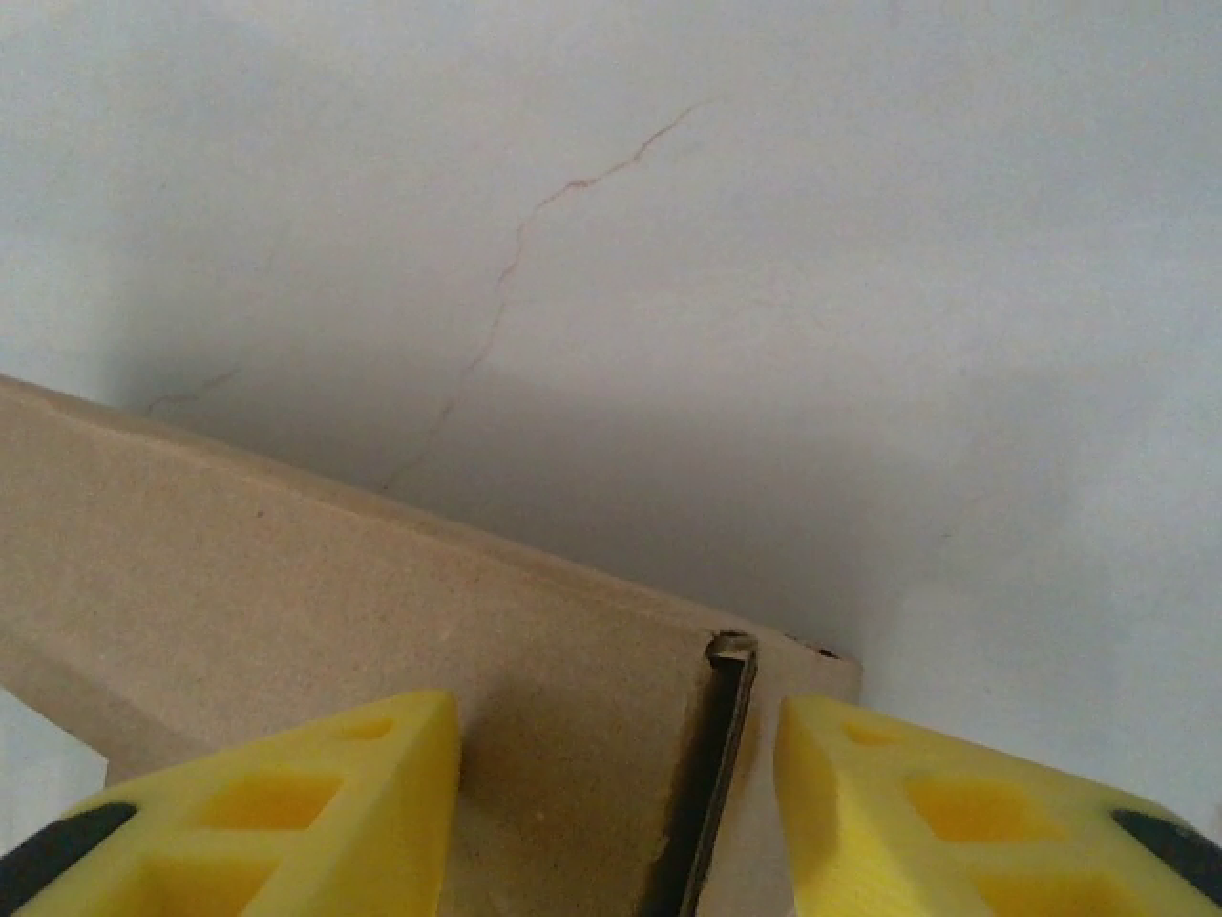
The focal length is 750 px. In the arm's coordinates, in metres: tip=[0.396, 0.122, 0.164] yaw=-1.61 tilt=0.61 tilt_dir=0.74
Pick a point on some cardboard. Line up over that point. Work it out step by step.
Cardboard: at (205, 597)
Spot straight below the gripper: (618, 726)
Gap right in the image ~ -0.068 m
Gap up in the image ~ 0.011 m
Image right, in the arm's axes = (cos(yaw), sin(yaw)) = (cos(-1.61), sin(-1.61)) = (-0.039, -0.999)
Image up, in the arm's axes = (-sin(yaw), cos(yaw)) = (0.999, -0.039)
Move = gap right * image right + gap up * image up = -0.068 * (-0.039, -0.999) + 0.011 * (0.999, -0.039) = (0.014, 0.068) m
Target = tip + move = (0.396, 0.122) + (0.014, 0.068) = (0.410, 0.190) m
Length of the move = sqrt(0.014**2 + 0.068**2) = 0.069 m
Already lined up (within 0.02 m)? 0.069 >= 0.02, so no
